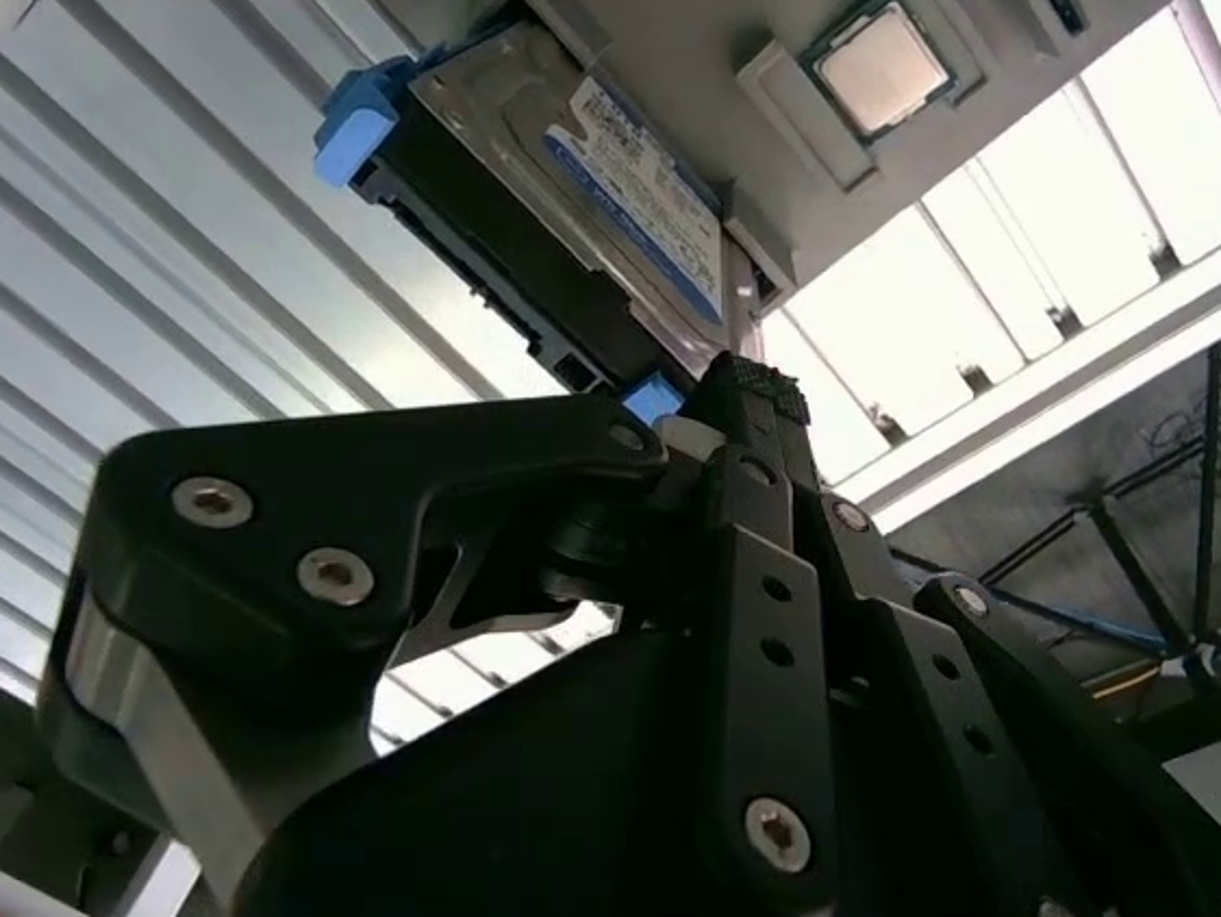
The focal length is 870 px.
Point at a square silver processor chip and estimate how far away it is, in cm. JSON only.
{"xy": [880, 70], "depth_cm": 27.1}
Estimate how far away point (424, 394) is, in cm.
36.0
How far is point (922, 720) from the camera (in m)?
0.08
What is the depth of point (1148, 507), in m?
1.37
